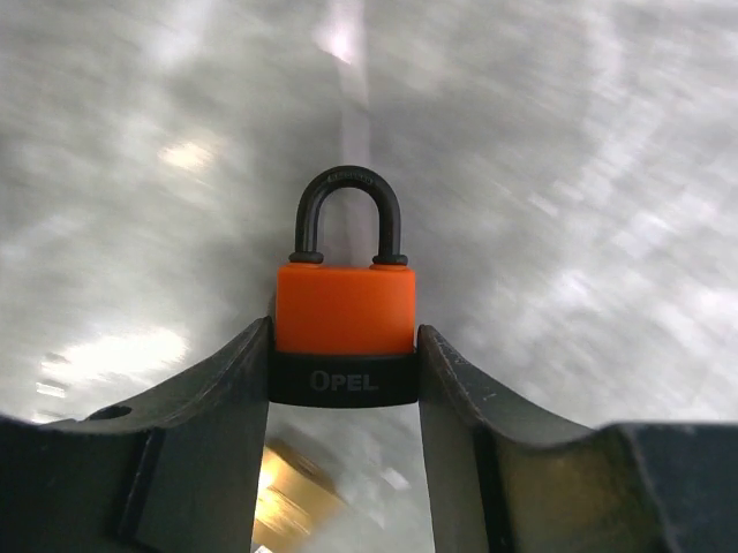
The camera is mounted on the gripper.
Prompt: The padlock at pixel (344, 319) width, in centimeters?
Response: around 4.0 cm

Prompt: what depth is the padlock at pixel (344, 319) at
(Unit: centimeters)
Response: around 12.9 cm

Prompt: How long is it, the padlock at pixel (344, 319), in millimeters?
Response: around 70 mm

